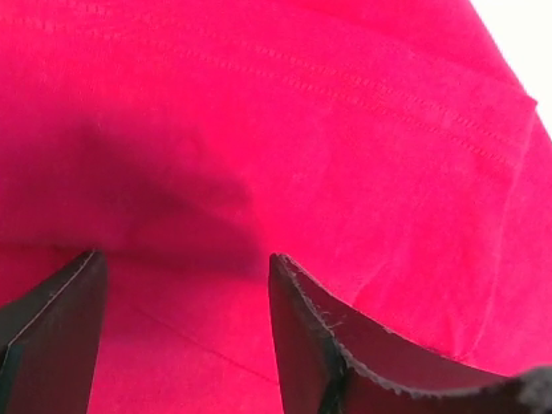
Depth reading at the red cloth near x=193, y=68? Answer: 14.0 centimeters
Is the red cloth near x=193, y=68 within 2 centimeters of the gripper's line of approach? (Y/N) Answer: N
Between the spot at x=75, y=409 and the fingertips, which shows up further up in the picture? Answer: the fingertips
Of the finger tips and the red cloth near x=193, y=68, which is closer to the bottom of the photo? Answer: the finger tips
